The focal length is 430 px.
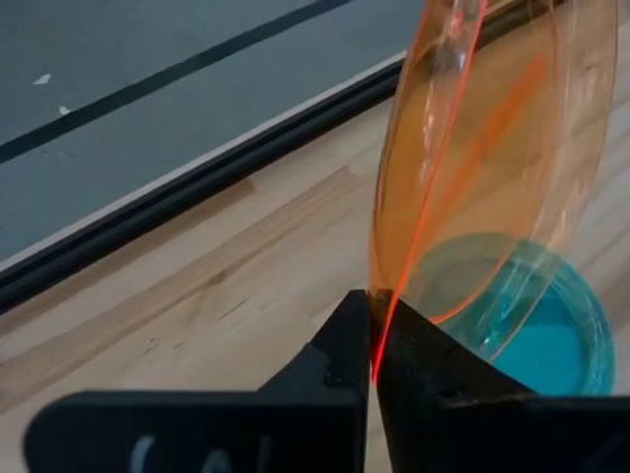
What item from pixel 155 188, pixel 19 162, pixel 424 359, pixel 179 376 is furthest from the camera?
pixel 19 162

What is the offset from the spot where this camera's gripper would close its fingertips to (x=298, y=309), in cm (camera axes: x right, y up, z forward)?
(-2.8, -3.4, 20.9)

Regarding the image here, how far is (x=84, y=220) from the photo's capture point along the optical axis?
338 millimetres

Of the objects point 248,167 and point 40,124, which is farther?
point 40,124

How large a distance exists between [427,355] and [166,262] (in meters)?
0.296

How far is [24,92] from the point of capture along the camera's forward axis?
4.933 ft

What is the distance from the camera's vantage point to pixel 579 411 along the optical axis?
0.110 feet

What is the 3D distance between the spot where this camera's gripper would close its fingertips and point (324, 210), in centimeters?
24.7

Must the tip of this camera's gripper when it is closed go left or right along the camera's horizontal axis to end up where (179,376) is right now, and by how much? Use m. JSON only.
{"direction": "left", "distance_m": 0.110}

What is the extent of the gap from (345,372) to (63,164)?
1.549 m

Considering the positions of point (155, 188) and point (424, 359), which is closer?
point (424, 359)

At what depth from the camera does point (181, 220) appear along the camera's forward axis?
0.349m

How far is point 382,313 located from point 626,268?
336 millimetres

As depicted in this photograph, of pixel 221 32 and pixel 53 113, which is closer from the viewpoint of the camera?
pixel 53 113

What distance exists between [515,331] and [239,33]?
1638 millimetres

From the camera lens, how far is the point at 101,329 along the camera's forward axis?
1.024 feet

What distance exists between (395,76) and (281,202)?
16.6cm

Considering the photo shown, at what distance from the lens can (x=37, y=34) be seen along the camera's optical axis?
5.323 ft

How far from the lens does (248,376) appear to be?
0.297m

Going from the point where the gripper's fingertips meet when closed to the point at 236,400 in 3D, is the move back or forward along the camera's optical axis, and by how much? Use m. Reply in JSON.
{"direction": "back", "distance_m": 0.072}

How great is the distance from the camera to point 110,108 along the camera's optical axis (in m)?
1.473

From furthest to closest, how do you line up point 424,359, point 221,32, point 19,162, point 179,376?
point 221,32 → point 19,162 → point 179,376 → point 424,359

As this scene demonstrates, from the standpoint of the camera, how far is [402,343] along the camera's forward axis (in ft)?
0.247

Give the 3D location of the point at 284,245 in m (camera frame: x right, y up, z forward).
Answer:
(-0.024, -0.007, 0.339)

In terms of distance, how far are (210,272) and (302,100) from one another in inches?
49.64

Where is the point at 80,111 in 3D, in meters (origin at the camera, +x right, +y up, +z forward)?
(-0.788, 0.422, 1.467)

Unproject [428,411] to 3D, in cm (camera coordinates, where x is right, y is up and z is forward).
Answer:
(1.7, -2.6, 6.1)
